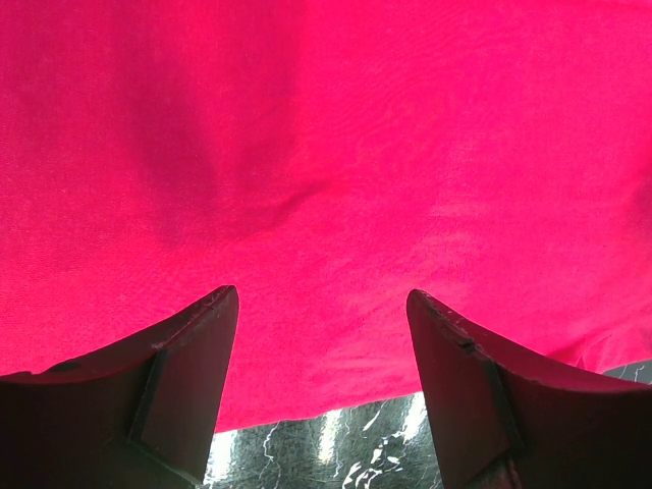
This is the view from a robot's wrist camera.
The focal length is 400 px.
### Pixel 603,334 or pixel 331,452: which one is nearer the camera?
Pixel 331,452

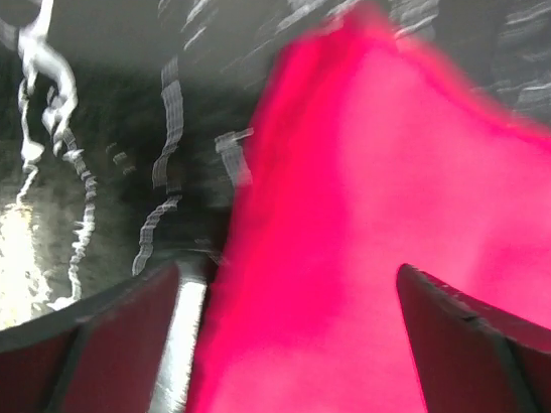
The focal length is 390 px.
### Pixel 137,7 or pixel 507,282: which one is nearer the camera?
Pixel 137,7

